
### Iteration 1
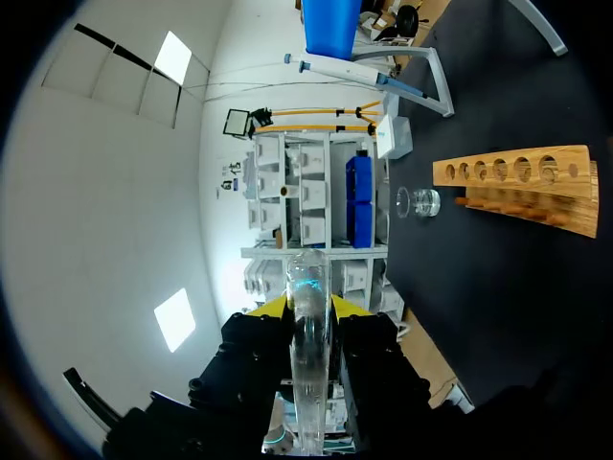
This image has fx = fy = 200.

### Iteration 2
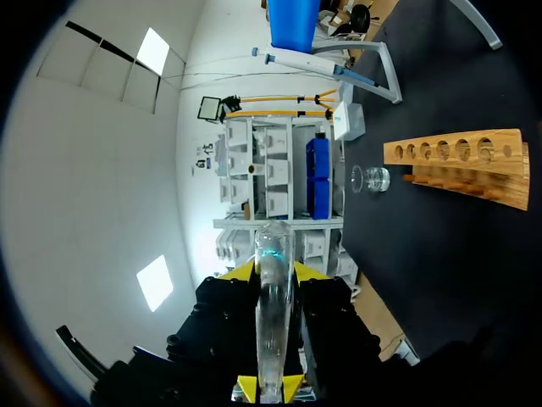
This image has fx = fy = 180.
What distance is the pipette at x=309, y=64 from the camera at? about 0.8 ft
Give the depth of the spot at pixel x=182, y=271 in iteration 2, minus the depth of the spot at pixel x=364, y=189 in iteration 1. 2.4 ft
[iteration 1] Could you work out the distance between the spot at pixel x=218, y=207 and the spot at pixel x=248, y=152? about 2.7 ft
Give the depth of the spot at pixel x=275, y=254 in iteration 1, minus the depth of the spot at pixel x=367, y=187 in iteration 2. 5.1 ft
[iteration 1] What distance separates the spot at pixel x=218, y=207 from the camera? about 8.0 ft
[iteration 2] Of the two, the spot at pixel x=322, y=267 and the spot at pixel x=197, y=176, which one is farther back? the spot at pixel x=197, y=176
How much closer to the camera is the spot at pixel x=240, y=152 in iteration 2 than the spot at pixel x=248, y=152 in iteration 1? 1.4 ft
